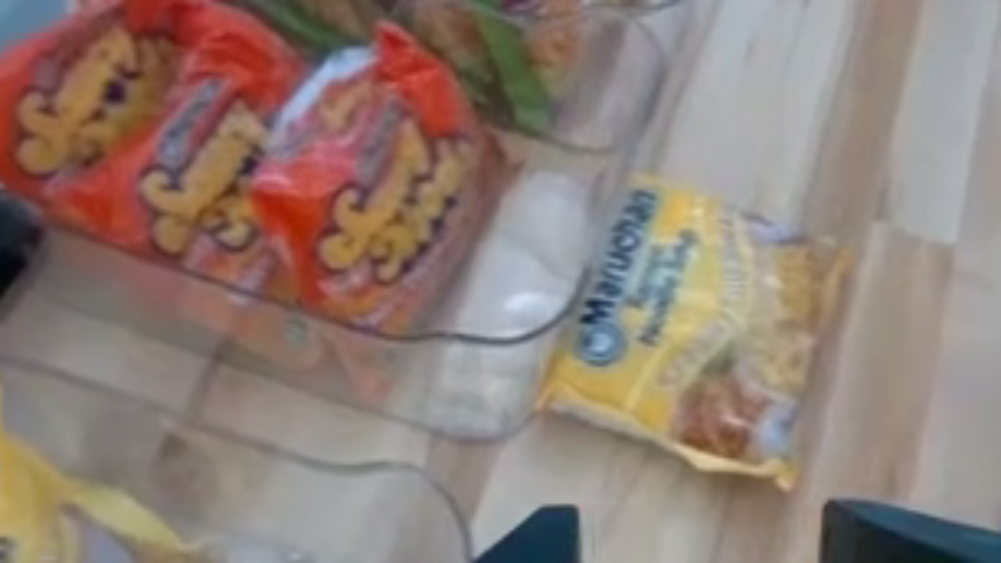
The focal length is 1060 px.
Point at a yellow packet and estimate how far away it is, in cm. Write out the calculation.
Location: (682, 364)
Edges: (589, 288), (806, 372)
Apparent size = √((806 - 589)² + (372 - 288)²) = 233 px
Actual size ≈ 9.9 cm
Distance = focal length × actual size / apparent size = 1060 × 9.9 / 233 = 45.0 cm
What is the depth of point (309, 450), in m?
0.447
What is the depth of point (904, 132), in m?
0.578
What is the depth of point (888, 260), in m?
0.534
